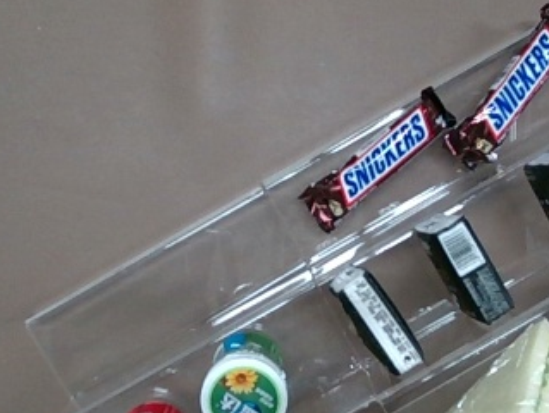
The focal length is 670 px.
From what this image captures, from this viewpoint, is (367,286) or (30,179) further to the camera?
(30,179)

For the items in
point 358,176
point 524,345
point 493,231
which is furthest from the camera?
point 493,231

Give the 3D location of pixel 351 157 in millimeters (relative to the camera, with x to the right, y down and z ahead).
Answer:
(67, -42, 578)

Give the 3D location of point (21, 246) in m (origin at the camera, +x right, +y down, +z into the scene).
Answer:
(-0.220, 0.036, 0.582)

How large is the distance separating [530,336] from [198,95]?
1.091ft

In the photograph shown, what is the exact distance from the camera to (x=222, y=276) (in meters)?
0.581

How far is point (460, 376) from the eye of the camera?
439mm

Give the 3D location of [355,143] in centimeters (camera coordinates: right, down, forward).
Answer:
(7.0, -5.4, 57.8)

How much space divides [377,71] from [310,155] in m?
0.093

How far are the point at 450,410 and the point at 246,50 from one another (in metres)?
0.337

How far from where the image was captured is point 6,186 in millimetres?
581

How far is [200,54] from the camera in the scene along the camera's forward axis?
1.898 feet

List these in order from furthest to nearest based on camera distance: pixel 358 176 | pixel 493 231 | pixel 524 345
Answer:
pixel 493 231
pixel 358 176
pixel 524 345

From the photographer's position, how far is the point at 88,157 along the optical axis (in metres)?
0.581

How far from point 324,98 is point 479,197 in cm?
15.9

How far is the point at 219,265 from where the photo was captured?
1.907 feet

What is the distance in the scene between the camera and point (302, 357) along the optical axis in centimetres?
58.0

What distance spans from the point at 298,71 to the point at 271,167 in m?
0.086

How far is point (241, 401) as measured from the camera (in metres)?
0.413

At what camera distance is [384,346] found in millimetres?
440

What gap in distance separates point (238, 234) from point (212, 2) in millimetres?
201

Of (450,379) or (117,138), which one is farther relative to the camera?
(117,138)

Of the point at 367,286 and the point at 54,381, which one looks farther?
the point at 54,381
